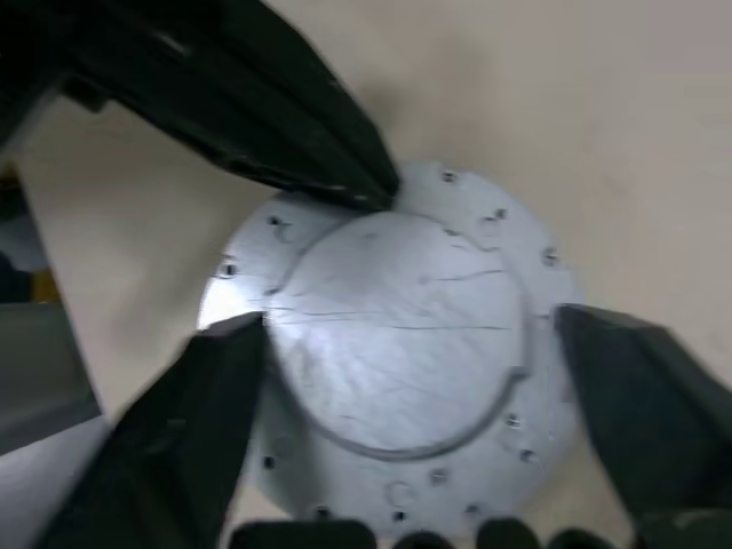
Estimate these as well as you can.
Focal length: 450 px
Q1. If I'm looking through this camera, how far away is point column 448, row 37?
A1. about 157 millimetres

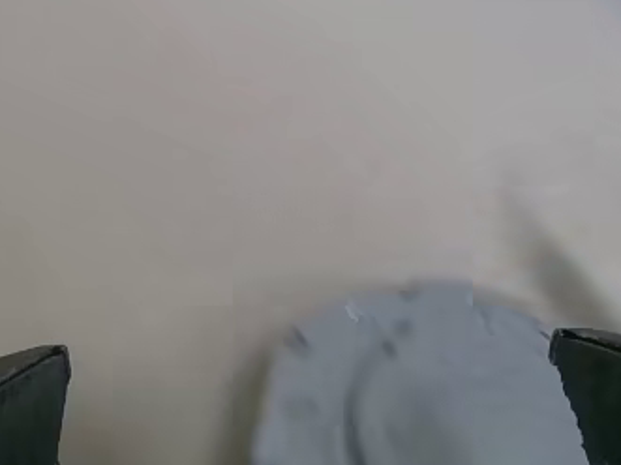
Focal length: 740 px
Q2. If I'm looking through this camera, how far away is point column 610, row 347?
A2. about 94 millimetres

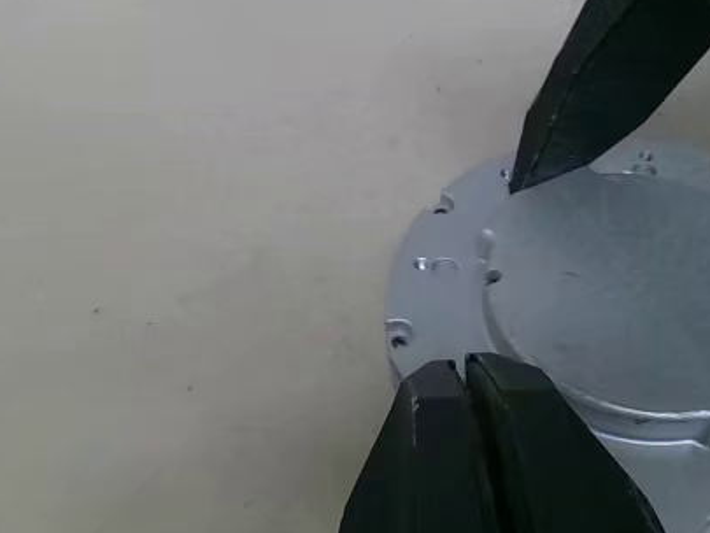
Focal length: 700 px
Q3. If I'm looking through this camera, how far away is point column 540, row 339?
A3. about 113 millimetres

